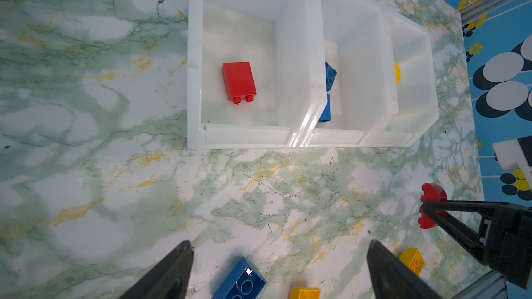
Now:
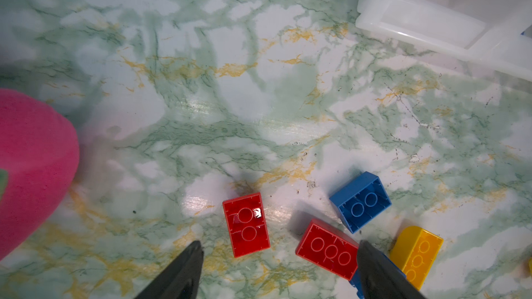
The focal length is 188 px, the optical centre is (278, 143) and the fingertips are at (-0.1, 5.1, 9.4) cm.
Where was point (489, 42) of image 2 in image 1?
[296, 138]
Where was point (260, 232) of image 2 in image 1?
out of view
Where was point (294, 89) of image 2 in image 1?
[153, 208]
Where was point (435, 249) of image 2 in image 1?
out of view
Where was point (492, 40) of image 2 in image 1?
[298, 137]
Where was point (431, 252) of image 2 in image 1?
out of view
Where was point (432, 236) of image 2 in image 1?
[310, 291]
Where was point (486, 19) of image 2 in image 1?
[290, 124]
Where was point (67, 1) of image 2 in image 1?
out of view
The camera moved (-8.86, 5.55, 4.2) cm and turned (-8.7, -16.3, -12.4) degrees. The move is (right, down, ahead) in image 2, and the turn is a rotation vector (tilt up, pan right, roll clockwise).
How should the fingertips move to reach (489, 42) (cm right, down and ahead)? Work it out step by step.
Match in image 1: (296, 138)
Lens distortion: small
Without the rotation = (296, 138) rotated by (8.7, 16.3, 12.4) degrees = (357, 118)
Disparity in x = 357 - 489 = -132 px
Pixels from centre = 357 - 278 = 79 px
Depth = (focal length · move right - pixels from centre · move ahead) / disparity = (188 · (-8.86) - 79 · 4.2) / (-132) = (-1665.68 - 331.8) / (-132) = -1997.48 / (-132) = 15.1 cm
Right of the camera ≈ 17.1 cm
Down from the camera ≈ -7.6 cm
Offset = (right, down, depth) - fingertips = (17.1, -7.6, 15.1) - (-0.1, 5.1, 9.4) = (17.2, -12.7, 5.7) cm
Would closing now pinch that exact spot? no
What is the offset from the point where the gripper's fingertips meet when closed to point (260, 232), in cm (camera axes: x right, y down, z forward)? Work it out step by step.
Match in image 1: out of view, so can't triangulate
Estimated depth ≈ 16.4 cm
Right of the camera ≈ -1.6 cm
Down from the camera ≈ 7.3 cm
Offset = (right, down, depth) - fingertips = (-1.6, 7.3, 16.4) - (-0.1, 5.1, 9.4) = (-1.5, 2.2, 7.0) cm
Would closing now pinch that exact spot? no
